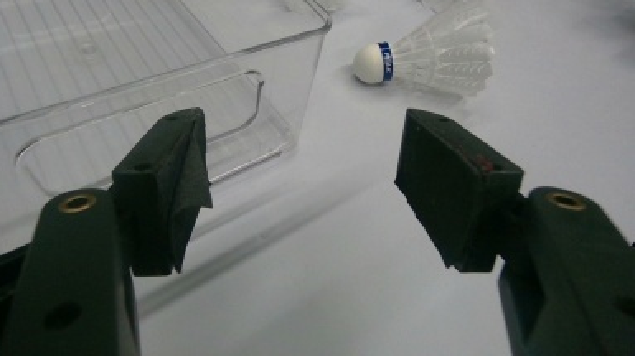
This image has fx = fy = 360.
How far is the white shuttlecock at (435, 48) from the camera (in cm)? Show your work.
Physical size ≈ 7.5 cm
Opposite edges: (363, 48), (492, 48)
Apparent size = 492 − 363 = 129 px
Depth = focal length × physical size ÷ apparent size = 360 × 7.5 ÷ 129 = 20.9 cm
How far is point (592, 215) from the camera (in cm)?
7.0
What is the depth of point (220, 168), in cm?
19.0
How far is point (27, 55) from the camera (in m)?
0.218
